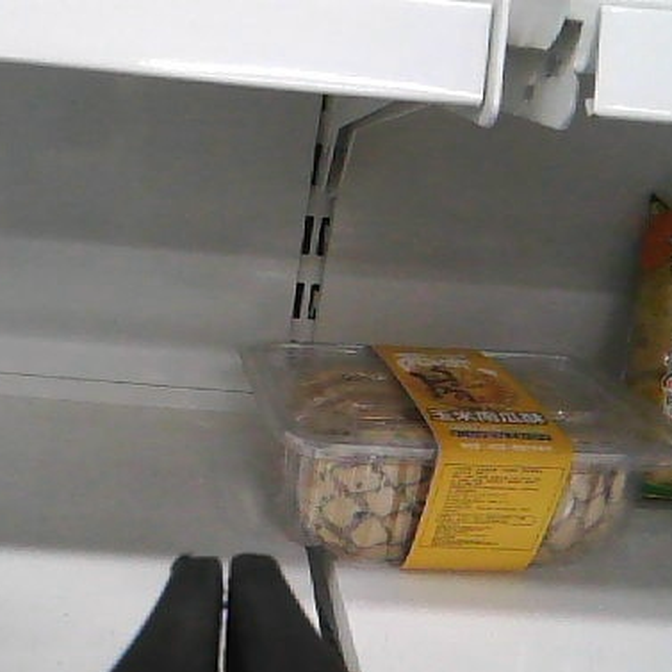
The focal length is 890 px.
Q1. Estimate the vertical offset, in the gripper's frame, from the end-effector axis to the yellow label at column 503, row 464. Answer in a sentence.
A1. It's 124 mm down in the gripper's frame.

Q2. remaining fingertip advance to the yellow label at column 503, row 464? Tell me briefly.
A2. The yellow label at column 503, row 464: 315 mm.

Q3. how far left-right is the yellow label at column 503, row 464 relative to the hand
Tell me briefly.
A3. Around 142 mm right.

